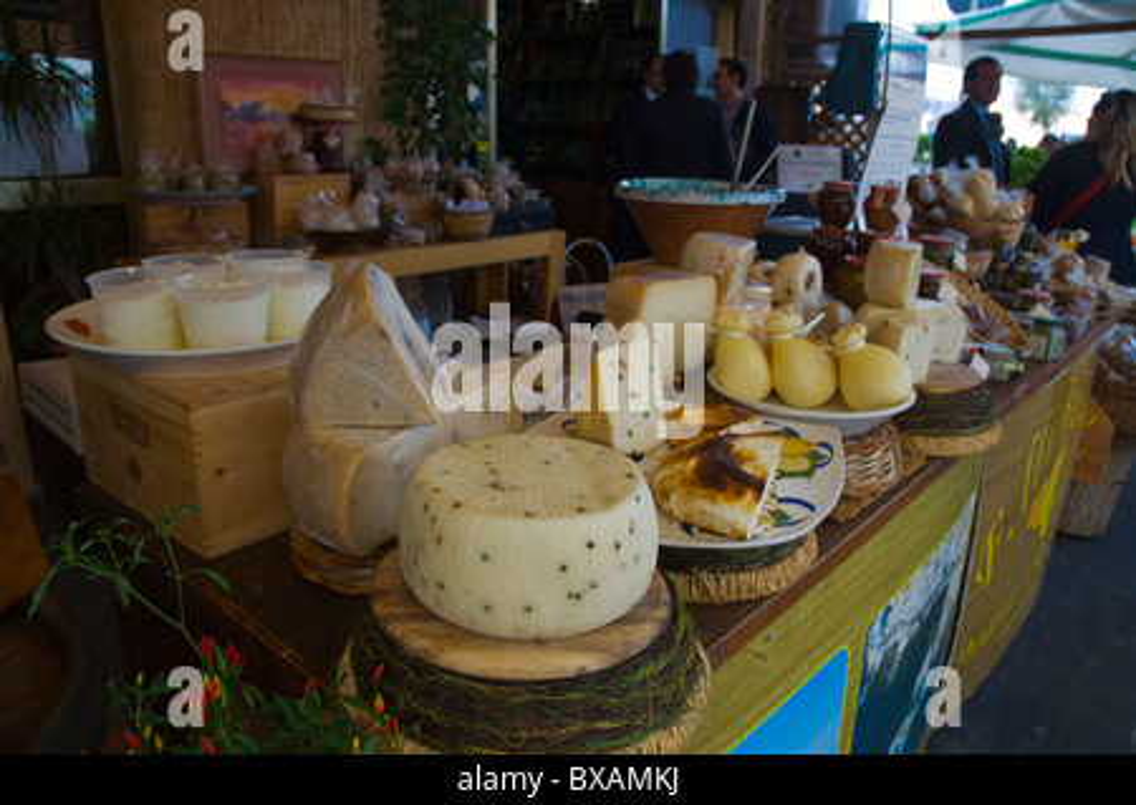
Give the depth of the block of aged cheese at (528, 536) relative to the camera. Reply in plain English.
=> The camera is separated from the block of aged cheese at (528, 536) by 908 millimetres.
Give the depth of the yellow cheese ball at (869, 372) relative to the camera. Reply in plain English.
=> The camera is separated from the yellow cheese ball at (869, 372) by 1424 millimetres.
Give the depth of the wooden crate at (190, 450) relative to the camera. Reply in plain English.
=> The camera is separated from the wooden crate at (190, 450) by 1147 millimetres.
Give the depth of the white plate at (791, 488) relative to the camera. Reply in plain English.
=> The camera is separated from the white plate at (791, 488) by 1240 millimetres.
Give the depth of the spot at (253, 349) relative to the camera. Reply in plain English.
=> The camera is separated from the spot at (253, 349) by 1221 millimetres.
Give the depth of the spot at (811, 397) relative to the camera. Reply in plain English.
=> The camera is separated from the spot at (811, 397) by 1431 millimetres.
